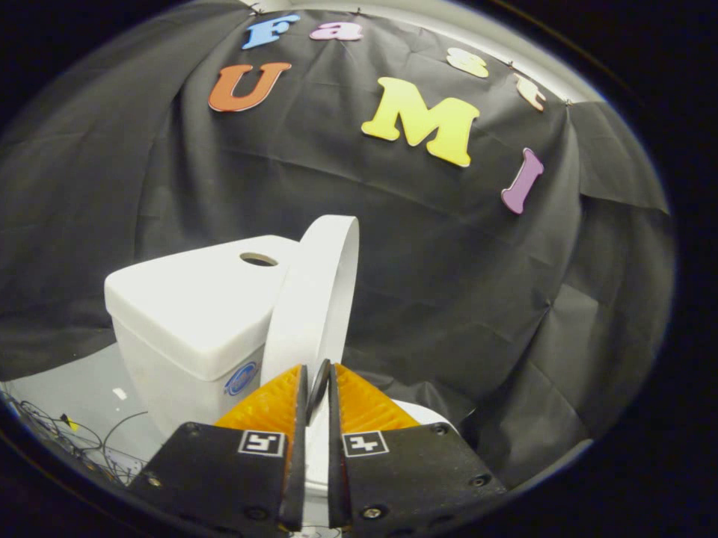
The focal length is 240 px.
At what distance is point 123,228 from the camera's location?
0.654m

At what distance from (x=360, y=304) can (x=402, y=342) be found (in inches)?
11.68

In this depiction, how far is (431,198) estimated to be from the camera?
2.691ft

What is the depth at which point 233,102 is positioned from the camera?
0.641 m

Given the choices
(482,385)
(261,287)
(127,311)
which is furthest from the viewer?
(482,385)

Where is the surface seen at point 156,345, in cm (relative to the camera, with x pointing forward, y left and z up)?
(10.7, 13.0, -5.9)

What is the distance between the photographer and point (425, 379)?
108.9 centimetres

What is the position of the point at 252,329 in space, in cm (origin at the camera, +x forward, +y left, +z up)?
(14.6, 7.0, -4.7)

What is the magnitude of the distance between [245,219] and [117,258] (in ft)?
2.230

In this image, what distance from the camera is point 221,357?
0.117 meters

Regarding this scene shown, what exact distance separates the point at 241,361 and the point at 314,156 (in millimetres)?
856

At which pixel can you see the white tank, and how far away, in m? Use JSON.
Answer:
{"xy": [188, 306], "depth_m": 0.130}

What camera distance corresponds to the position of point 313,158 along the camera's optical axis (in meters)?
0.791

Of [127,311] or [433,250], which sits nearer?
[127,311]

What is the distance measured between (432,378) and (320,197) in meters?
1.106

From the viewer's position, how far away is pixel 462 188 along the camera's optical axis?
0.793m

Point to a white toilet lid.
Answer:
(315,300)

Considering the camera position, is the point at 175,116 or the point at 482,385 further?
the point at 482,385

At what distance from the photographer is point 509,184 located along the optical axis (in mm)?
759
